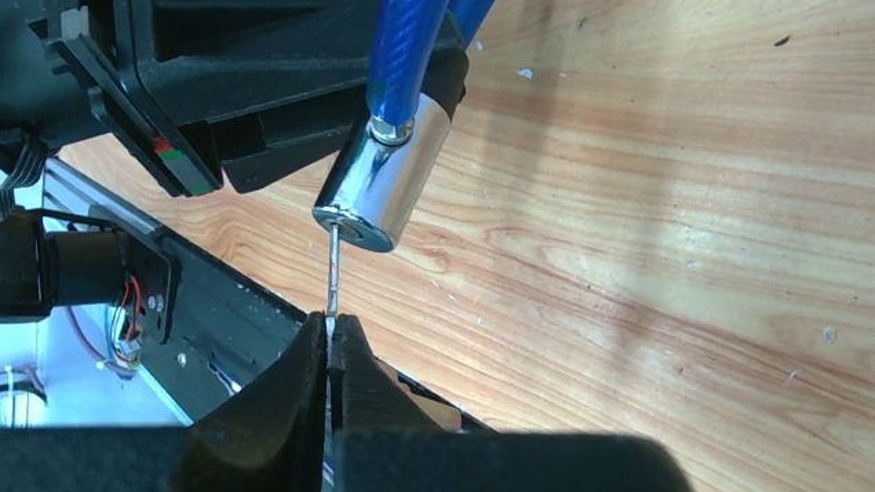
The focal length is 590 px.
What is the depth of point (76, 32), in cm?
13.4
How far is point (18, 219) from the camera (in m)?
0.440
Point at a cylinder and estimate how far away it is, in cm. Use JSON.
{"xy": [375, 182], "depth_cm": 14.9}
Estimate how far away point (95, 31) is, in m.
0.138
